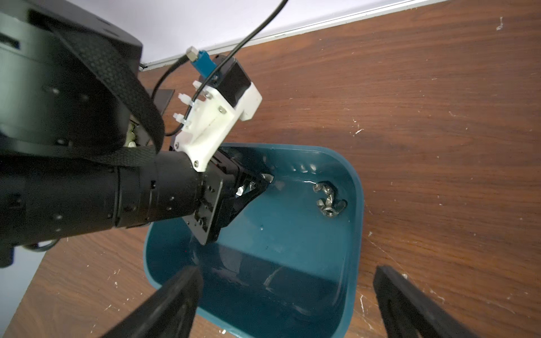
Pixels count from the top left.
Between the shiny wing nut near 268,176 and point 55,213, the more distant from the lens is the shiny wing nut near 268,176.
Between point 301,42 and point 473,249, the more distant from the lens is point 301,42.
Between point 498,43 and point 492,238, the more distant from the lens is point 498,43.
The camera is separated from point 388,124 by 24.2cm.
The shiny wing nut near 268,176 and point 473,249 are 22.0cm apart.
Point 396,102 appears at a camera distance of 24.9cm.
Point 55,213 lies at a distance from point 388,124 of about 30.5cm.
